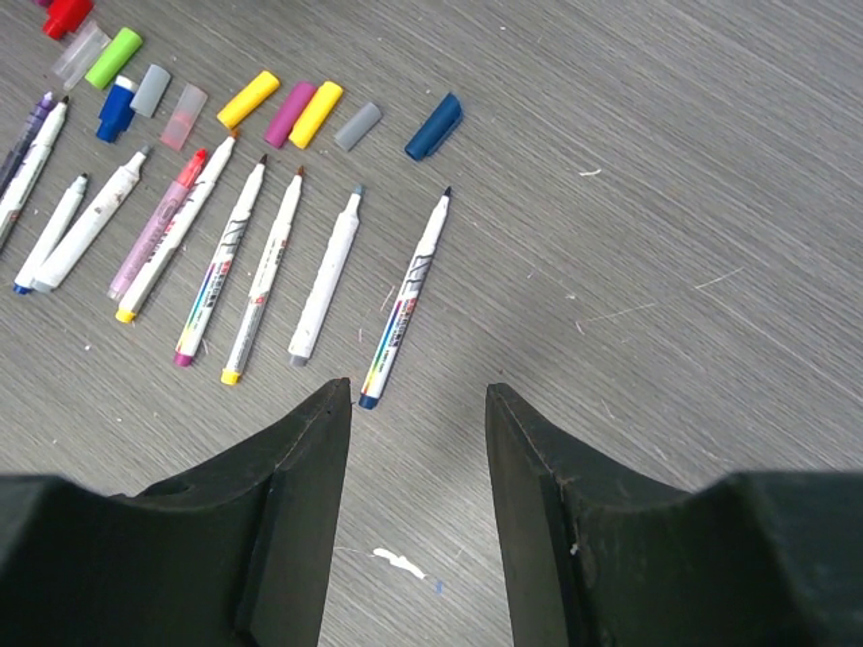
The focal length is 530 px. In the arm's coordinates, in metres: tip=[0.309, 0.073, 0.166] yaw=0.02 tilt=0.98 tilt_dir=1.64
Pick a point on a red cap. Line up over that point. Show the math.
Red cap: at (58, 27)
Spot straight below the gripper: (438, 390)
Offset right in the image ≈ -0.240 m
Offset up in the image ≈ 0.227 m
Image right, in the arm's axes = (cos(yaw), sin(yaw)) = (cos(0.02), sin(0.02)) = (1.000, 0.020)
Image up, in the arm's axes = (-sin(yaw), cos(yaw)) = (-0.020, 1.000)
Move = offset right * image right + offset up * image up = -0.240 * (1.000, 0.020) + 0.227 * (-0.020, 1.000) = (-0.245, 0.222) m
Goal = tip + move = (0.309, 0.073) + (-0.245, 0.222) = (0.064, 0.295) m
Length of the move = sqrt((-0.245)^2 + 0.222^2) = 0.331 m
Lined up before moving (within 0.02 m)? 0.331 >= 0.02, so no
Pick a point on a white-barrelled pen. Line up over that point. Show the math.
White-barrelled pen: at (304, 340)
Spot straight below the gripper: (438, 390)
Offset right in the image ≈ -0.076 m
Offset up in the image ≈ 0.029 m
Image right, in the arm's axes = (cos(yaw), sin(yaw)) = (cos(0.02), sin(0.02)) = (1.000, 0.020)
Image up, in the arm's axes = (-sin(yaw), cos(yaw)) = (-0.020, 1.000)
Move = offset right * image right + offset up * image up = -0.076 * (1.000, 0.020) + 0.029 * (-0.020, 1.000) = (-0.077, 0.027) m
Goal = tip + move = (0.309, 0.073) + (-0.077, 0.027) = (0.232, 0.100) m
Length of the move = sqrt((-0.077)^2 + 0.027^2) = 0.082 m
Lined up before moving (within 0.02 m)? 0.082 >= 0.02, so no
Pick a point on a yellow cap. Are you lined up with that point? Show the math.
Yellow cap: at (328, 95)
Spot straight below the gripper: (438, 390)
Offset right in the image ≈ -0.064 m
Offset up in the image ≈ 0.172 m
Image right, in the arm's axes = (cos(yaw), sin(yaw)) = (cos(0.02), sin(0.02)) = (1.000, 0.020)
Image up, in the arm's axes = (-sin(yaw), cos(yaw)) = (-0.020, 1.000)
Move = offset right * image right + offset up * image up = -0.064 * (1.000, 0.020) + 0.172 * (-0.020, 1.000) = (-0.067, 0.171) m
Goal = tip + move = (0.309, 0.073) + (-0.067, 0.171) = (0.242, 0.244) m
Length of the move = sqrt((-0.067)^2 + 0.171^2) = 0.184 m
Lined up (within 0.02 m)? 0.184 >= 0.02, so no
